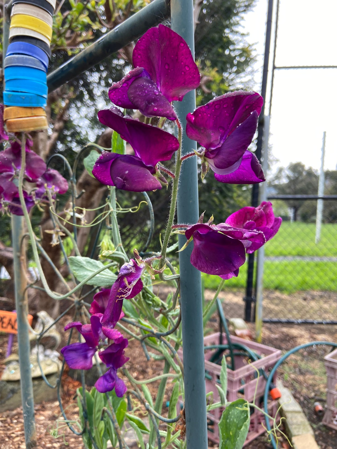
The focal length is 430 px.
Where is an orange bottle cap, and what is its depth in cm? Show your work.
Location: (27, 124)
Opposite edges: (6, 125), (47, 122)
Apparent size = sqrt((47 - 6)^2 + (125 - 122)^2) = 41 px
Physical size ≈ 3.2 cm
Distance = focal length * physical size / apparent size = 430 * 3.2 / 41 = 33.6 cm
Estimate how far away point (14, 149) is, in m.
0.367
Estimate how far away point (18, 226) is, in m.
0.459
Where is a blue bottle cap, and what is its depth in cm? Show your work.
Location: (26, 86)
Opposite edges: (5, 83), (47, 90)
Apparent size = sqrt((47 - 5)^2 + (90 - 83)^2) = 43 px
Physical size ≈ 3.2 cm
Distance = focal length * physical size / apparent size = 430 * 3.2 / 43 = 32.0 cm
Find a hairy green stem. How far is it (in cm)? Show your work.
Location: (172, 202)
Opposite edges: (161, 279), (178, 120)
Apparent size = sqrt((178 - 161)^2 + (279 - 120)^2) = 160 px
Physical size ≈ 7.6 cm
Distance = focal length * physical size / apparent size = 430 * 7.6 / 160 = 20.4 cm
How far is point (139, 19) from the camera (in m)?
0.301
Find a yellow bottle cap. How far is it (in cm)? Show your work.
Location: (31, 24)
Opposite edges: (12, 17), (52, 31)
Apparent size = sqrt((52 - 12)^2 + (31 - 17)^2) = 42 px
Physical size ≈ 3.2 cm
Distance = focal length * physical size / apparent size = 430 * 3.2 / 42 = 32.8 cm
